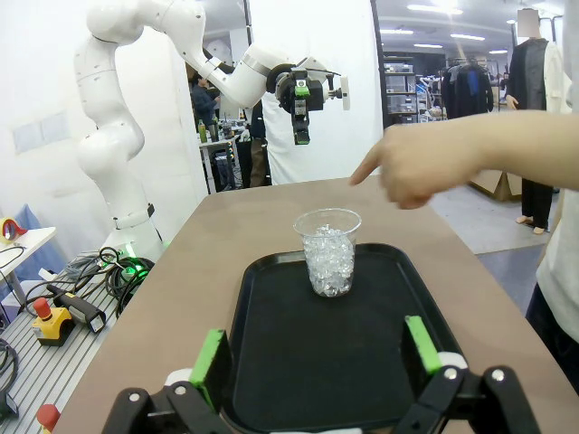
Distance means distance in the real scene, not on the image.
* **distance between point [88, 315] and point [325, 44]:** 226.4 cm.
* **point [522, 202] z-depth:** 223.1 cm.
* **depth separation point [503, 117] to point [365, 125]:** 214.1 cm.
* **depth difference (point [88, 315] farther than point [253, 299]):** 15.7 cm.
* **depth reading for point [325, 44]:** 213.1 cm.
* **point [213, 231] camera depth:** 71.9 cm.
* **direct distance point [365, 125]–point [213, 231]:** 199.8 cm.
